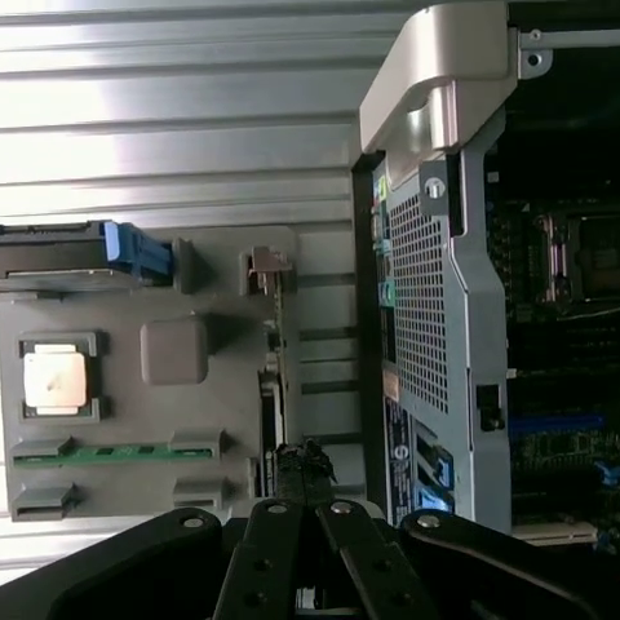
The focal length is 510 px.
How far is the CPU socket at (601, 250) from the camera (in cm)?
36.4
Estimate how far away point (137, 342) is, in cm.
37.0
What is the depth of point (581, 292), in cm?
35.9
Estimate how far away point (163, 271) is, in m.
0.316
